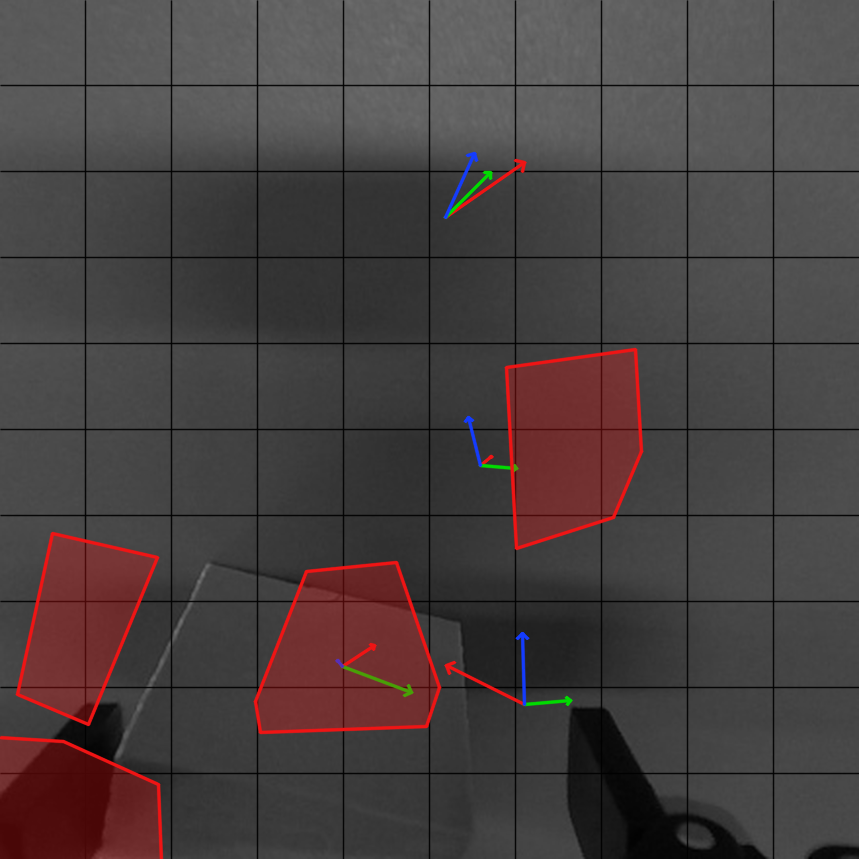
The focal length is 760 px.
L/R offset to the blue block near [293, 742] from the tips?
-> 0.7 centimetres to the left.
